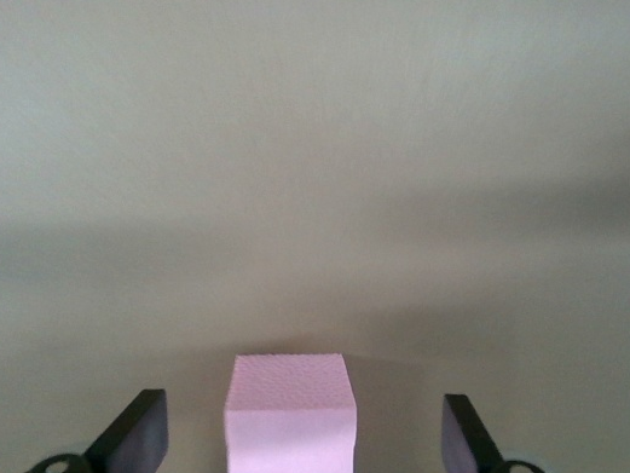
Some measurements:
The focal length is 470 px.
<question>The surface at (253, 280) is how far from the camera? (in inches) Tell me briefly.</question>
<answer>It's roughly 9.9 inches from the lens.</answer>
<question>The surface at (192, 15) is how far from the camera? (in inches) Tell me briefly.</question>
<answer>It's roughly 8.9 inches from the lens.</answer>
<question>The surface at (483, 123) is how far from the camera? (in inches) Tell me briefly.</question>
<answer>It's roughly 9.6 inches from the lens.</answer>
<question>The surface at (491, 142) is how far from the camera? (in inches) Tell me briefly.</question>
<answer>It's roughly 9.6 inches from the lens.</answer>
